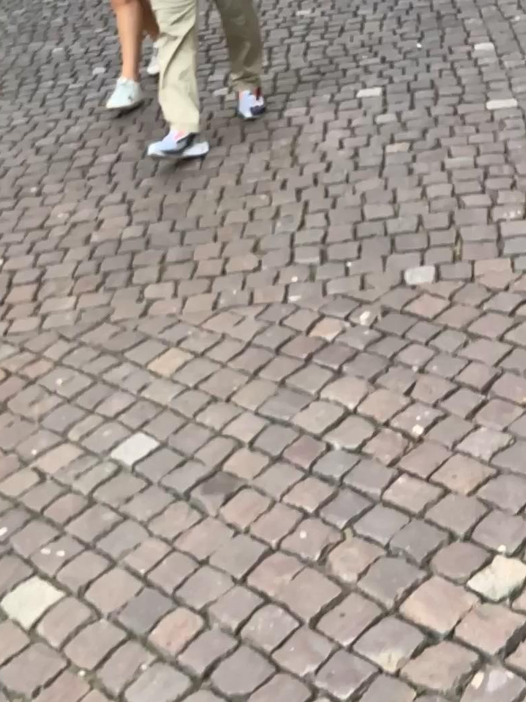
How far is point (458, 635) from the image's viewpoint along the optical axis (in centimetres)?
191

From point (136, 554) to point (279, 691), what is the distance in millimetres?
503

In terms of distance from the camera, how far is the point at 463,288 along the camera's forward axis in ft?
9.62

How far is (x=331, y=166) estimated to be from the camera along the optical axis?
12.6 ft

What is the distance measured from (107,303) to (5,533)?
1.01 metres

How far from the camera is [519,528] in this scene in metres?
2.10

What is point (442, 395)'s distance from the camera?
99.4 inches

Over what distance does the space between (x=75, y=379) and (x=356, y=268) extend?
860 mm

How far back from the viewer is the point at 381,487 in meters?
2.29

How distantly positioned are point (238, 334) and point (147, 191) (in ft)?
4.00

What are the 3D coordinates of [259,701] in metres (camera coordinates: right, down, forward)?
(-0.01, 0.59, 1.87)

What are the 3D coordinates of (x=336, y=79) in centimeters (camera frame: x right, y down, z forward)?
(31, -114, 455)

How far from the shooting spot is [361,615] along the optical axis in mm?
1999

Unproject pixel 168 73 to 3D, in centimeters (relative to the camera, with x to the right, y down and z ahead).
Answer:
(-40, -117, 458)

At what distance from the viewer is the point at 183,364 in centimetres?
288

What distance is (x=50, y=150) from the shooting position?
457cm
